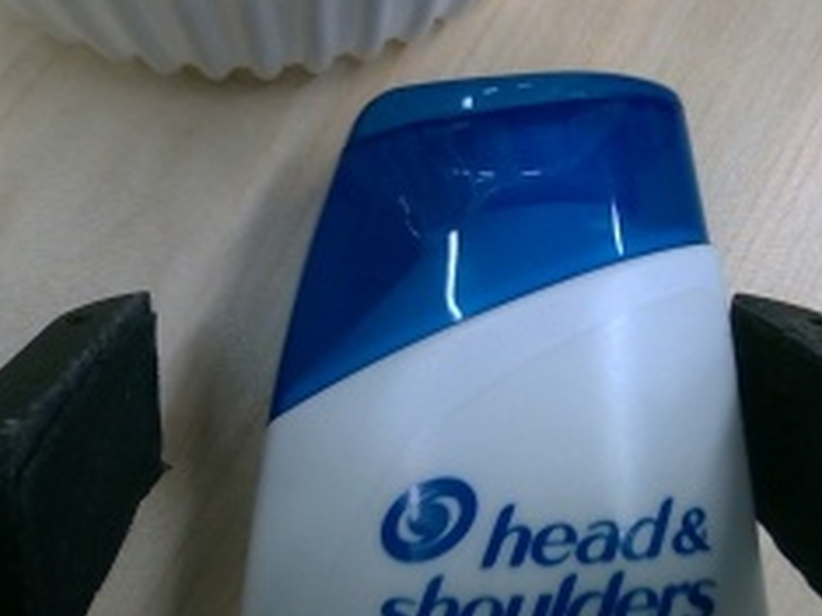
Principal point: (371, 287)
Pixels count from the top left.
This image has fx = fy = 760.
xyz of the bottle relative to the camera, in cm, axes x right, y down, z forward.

(1.3, 2.6, 7.3)

